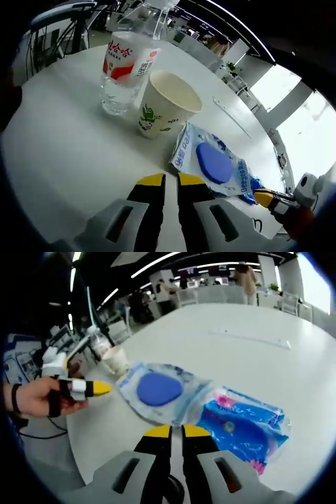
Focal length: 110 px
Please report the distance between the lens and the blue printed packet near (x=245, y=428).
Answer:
The blue printed packet near (x=245, y=428) is at a depth of 4.2 inches.
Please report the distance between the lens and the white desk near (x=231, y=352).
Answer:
The white desk near (x=231, y=352) is at a depth of 9.8 inches.
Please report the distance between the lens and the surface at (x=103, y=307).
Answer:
The surface at (x=103, y=307) is at a depth of 135.0 inches.
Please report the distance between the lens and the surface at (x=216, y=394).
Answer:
The surface at (x=216, y=394) is at a depth of 7.1 inches.
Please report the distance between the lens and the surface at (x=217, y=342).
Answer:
The surface at (x=217, y=342) is at a depth of 11.7 inches.
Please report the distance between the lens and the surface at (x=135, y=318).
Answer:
The surface at (x=135, y=318) is at a depth of 145.7 inches.
